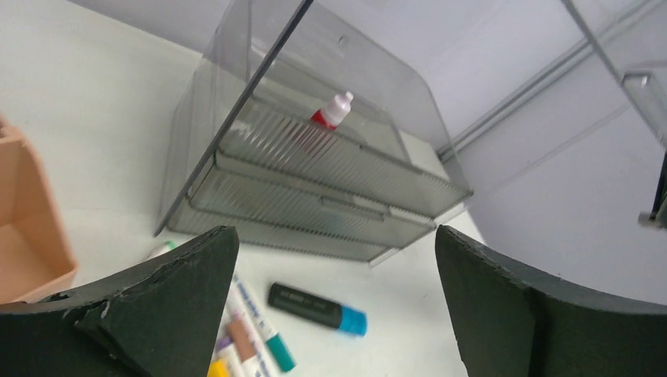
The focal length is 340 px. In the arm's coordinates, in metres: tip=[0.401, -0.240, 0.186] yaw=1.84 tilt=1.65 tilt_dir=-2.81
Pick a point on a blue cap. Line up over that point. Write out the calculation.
Blue cap: pixel (353, 317)
Where the gripper would land: (190, 348)
Offset right in the picture: about 0.139 m
Offset up in the picture: about 0.058 m
Picture right, in the arm's axes = (cos(yaw), sin(yaw)) = (cos(1.84), sin(1.84)) = (-0.266, 0.964)
Picture up, in the arm's axes = (-sin(yaw), cos(yaw)) = (-0.964, -0.266)
Move = offset right * picture right + offset up * picture up = 0.139 * (-0.266, 0.964) + 0.058 * (-0.964, -0.266) = (-0.093, 0.119) m
New position = tip + move = (0.401, -0.240) + (-0.093, 0.119) = (0.308, -0.121) m
Distance to move = sqrt((-0.093)^2 + 0.119^2) = 0.151 m
Lined up before the move (within 0.02 m)? 0.151 >= 0.02, so no
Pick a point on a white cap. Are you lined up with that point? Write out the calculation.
White cap: pixel (337, 109)
Where the gripper would land: (190, 348)
Offset right in the picture: about 0.013 m
Offset up in the picture: about 0.137 m
Picture right, in the arm's axes = (cos(yaw), sin(yaw)) = (cos(1.84), sin(1.84)) = (-0.266, 0.964)
Picture up, in the arm's axes = (-sin(yaw), cos(yaw)) = (-0.964, -0.266)
Move = offset right * picture right + offset up * picture up = 0.013 * (-0.266, 0.964) + 0.137 * (-0.964, -0.266) = (-0.136, -0.024) m
New position = tip + move = (0.401, -0.240) + (-0.136, -0.024) = (0.265, -0.264) m
Distance to move = sqrt((-0.136)^2 + (-0.024)^2) = 0.138 m
Lined up (within 0.02 m)? 0.138 >= 0.02, so no
